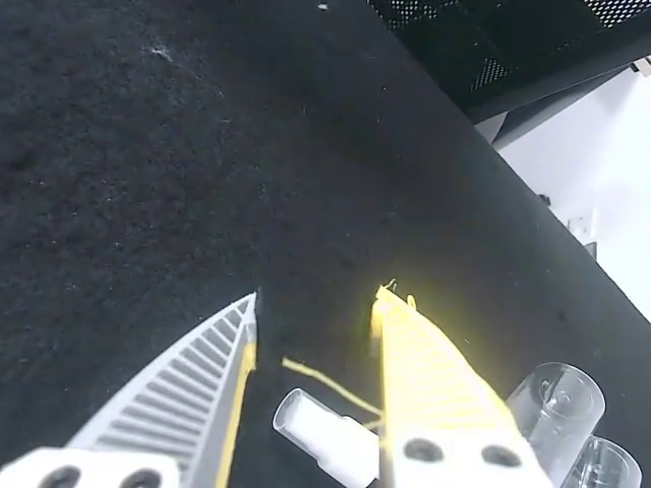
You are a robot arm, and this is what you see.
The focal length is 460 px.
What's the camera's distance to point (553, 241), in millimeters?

385 millimeters

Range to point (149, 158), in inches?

8.1 inches

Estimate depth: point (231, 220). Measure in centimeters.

21.6 centimeters

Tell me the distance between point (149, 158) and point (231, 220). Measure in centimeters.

4.5 centimeters

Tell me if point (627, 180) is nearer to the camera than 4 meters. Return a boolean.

true

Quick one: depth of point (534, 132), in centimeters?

180.6 centimeters

